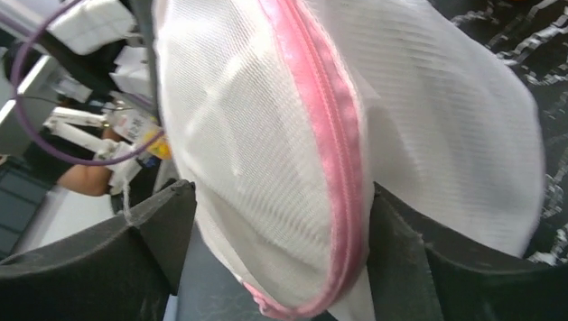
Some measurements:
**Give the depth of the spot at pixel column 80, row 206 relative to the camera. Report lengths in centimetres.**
243.1cm

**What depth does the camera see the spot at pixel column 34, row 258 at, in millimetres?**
76mm

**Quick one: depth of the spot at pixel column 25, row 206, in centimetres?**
239.8cm

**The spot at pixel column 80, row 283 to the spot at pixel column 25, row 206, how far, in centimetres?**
279.1cm

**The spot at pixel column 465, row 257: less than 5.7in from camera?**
yes

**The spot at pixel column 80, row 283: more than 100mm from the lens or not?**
no

